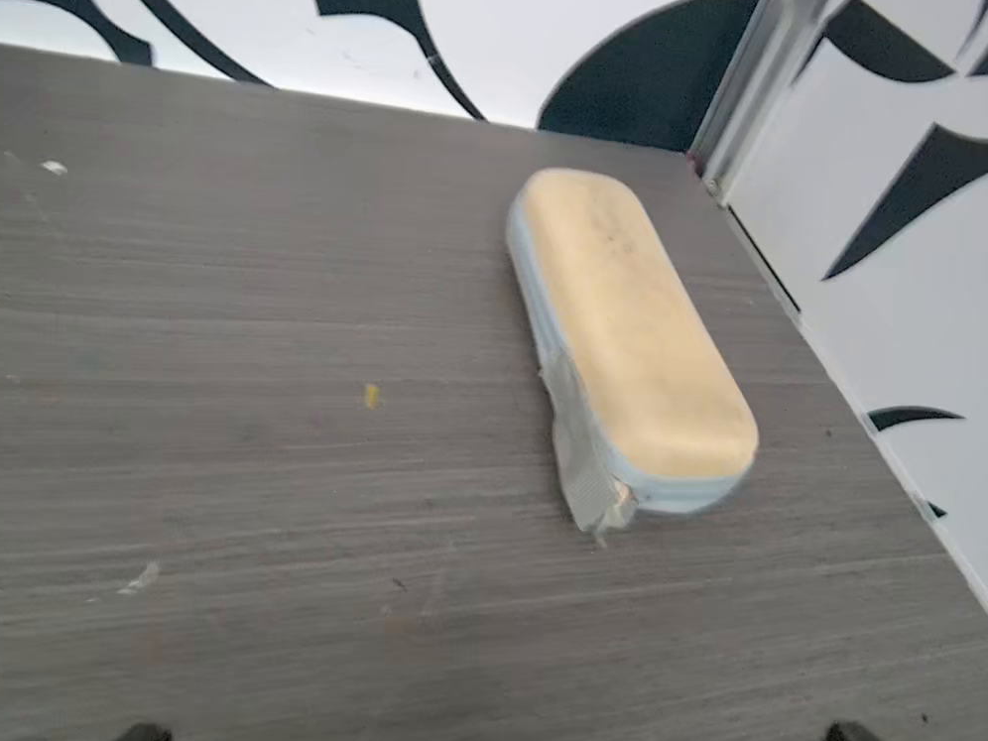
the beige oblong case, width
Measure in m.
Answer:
0.074 meters
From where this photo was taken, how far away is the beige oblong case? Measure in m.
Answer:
Roughly 0.275 meters from the viewpoint.
